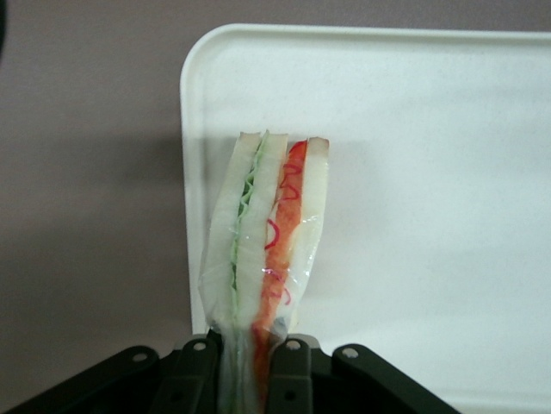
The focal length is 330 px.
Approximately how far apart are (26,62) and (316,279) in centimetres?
22.9

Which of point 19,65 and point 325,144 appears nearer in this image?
point 325,144

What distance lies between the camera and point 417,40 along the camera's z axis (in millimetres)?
190

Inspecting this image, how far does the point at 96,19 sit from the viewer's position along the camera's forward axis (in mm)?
193

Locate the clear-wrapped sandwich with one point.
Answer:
[265, 251]

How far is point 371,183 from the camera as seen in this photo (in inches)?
8.44

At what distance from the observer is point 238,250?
0.137 meters

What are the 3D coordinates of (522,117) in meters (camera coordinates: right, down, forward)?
(0.147, -0.056, 0.200)

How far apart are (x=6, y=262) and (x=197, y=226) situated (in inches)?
5.86

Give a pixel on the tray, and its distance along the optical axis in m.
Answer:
(414, 172), 0.212 m

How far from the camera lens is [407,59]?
19.3 centimetres

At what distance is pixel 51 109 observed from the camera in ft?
0.686

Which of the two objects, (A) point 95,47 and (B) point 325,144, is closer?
(B) point 325,144

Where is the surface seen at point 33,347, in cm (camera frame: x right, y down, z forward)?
(-19.4, 10.7, 26.3)

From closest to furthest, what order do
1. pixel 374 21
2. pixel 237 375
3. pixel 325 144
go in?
pixel 237 375
pixel 325 144
pixel 374 21

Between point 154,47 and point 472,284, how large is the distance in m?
0.259

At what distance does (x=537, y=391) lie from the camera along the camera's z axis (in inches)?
10.06

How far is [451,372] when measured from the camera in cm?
25.4

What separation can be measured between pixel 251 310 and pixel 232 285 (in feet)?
0.044
